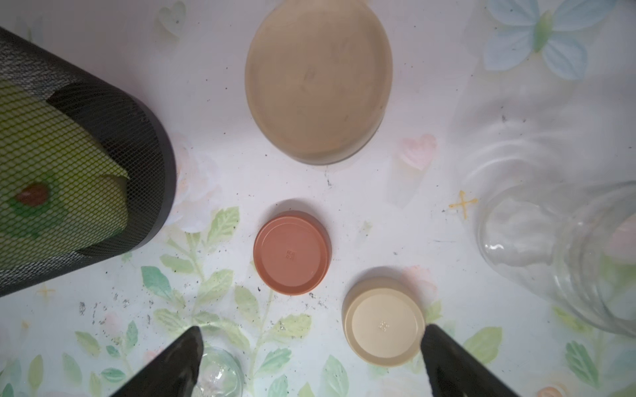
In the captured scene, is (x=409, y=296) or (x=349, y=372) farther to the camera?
(x=349, y=372)

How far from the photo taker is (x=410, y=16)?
214mm

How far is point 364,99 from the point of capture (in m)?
0.12

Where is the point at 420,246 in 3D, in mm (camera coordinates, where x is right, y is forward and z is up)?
(113, 232, -39)

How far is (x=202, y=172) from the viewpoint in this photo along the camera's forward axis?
0.850 ft

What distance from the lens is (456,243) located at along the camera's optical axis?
0.744ft

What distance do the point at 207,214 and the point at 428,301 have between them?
0.863ft

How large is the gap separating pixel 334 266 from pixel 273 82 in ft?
0.59

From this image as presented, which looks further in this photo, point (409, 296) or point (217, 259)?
point (217, 259)

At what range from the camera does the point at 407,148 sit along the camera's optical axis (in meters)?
0.23

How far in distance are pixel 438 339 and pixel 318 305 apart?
0.607ft

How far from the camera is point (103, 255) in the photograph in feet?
0.78

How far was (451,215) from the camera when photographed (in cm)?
22.5

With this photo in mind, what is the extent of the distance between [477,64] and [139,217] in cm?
37.4

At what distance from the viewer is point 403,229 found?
9.18 inches

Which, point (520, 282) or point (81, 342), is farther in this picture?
point (81, 342)

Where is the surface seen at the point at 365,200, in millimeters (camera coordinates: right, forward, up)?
(57, 236, 7)
